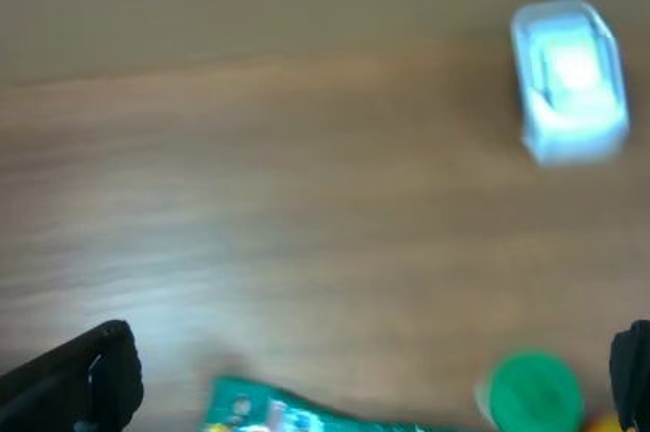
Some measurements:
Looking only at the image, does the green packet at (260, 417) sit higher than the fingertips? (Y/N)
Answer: N.
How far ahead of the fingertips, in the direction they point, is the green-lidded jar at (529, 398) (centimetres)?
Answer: 18 cm.
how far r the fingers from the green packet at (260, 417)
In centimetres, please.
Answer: 39 cm.
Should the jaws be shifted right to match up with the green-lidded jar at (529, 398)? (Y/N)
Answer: Y.
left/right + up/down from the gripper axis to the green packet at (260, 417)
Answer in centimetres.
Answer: Left: 11 cm, then down: 31 cm.
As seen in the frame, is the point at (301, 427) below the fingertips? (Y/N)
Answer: Y.
